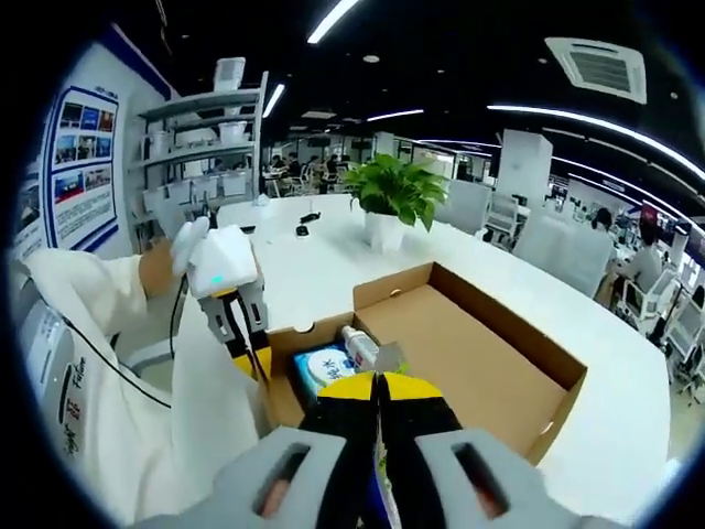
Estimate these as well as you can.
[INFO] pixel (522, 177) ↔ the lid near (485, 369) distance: 545.8 cm
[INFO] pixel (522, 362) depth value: 23.7 cm
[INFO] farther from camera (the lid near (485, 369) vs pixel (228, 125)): Pixel (228, 125)
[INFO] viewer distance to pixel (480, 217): 168.6 cm
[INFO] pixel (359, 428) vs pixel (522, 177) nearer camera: Pixel (359, 428)
